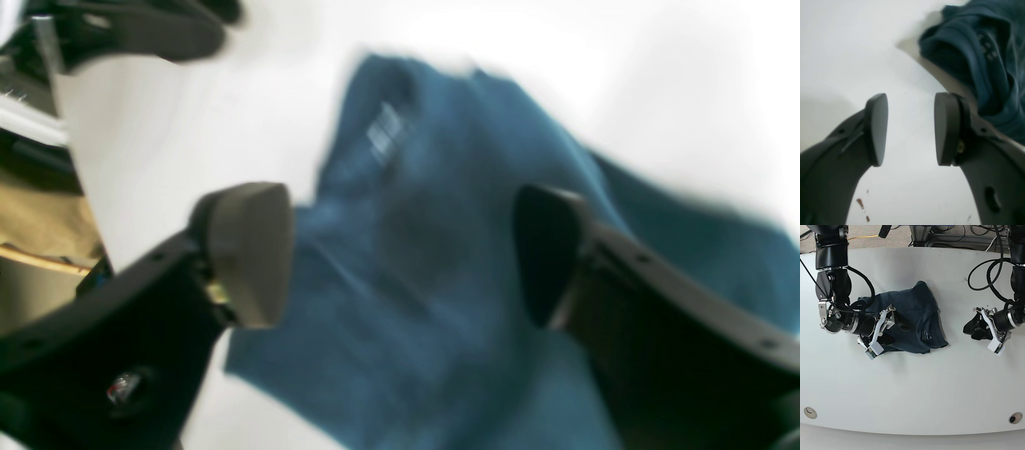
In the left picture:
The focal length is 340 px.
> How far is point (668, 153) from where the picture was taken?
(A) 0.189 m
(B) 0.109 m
(A) 0.189 m
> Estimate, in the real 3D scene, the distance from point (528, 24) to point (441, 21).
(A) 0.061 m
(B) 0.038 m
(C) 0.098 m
(A) 0.061 m
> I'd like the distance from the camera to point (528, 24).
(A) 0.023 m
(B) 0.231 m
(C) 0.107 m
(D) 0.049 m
(B) 0.231 m
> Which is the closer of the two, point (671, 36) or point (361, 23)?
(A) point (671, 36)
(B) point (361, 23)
(A) point (671, 36)
